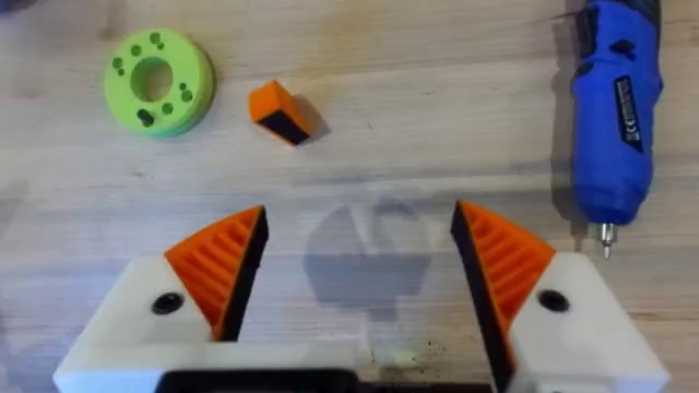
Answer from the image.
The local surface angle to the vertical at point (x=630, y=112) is 85°.
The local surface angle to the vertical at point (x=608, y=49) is 66°.
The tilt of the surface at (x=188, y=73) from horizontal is 2°.
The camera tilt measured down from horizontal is 82°.
